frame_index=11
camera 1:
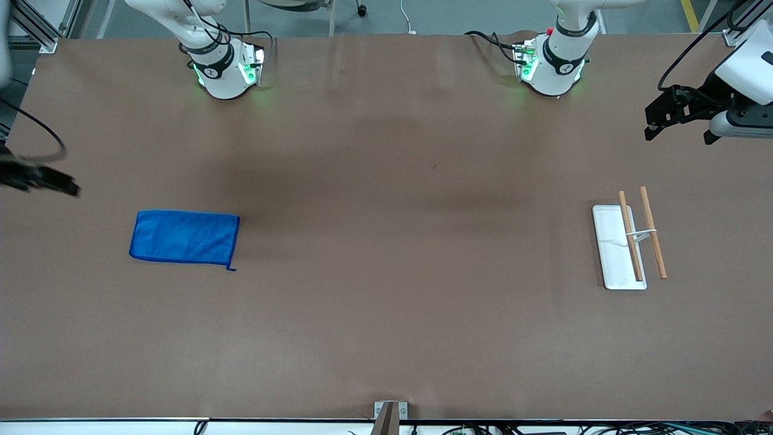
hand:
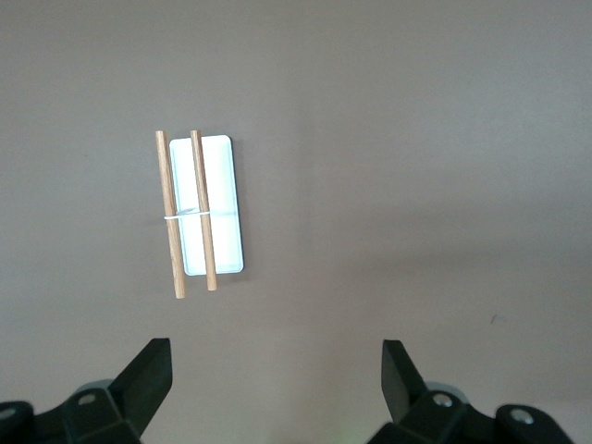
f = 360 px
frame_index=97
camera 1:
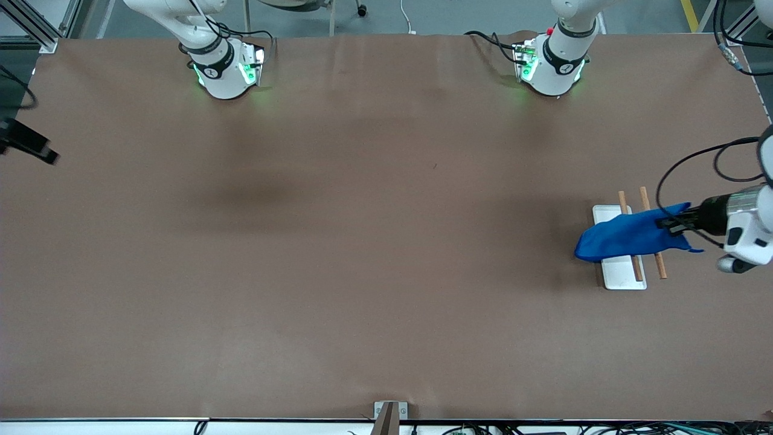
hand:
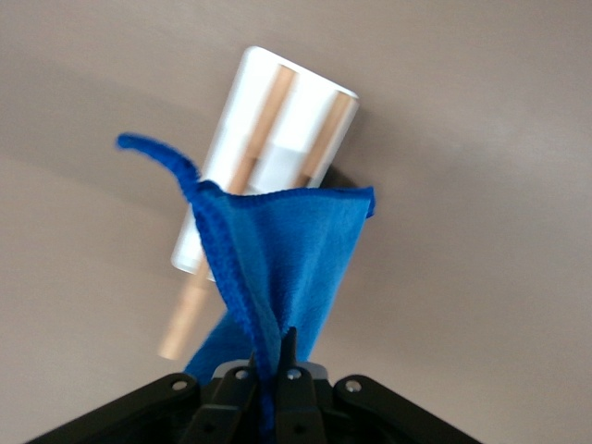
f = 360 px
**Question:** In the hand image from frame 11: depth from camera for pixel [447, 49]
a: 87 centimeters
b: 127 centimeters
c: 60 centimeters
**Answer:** c

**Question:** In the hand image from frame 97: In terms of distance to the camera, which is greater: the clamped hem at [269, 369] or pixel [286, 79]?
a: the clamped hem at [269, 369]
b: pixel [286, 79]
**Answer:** b

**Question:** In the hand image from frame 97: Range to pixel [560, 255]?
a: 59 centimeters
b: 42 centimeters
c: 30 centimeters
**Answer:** b

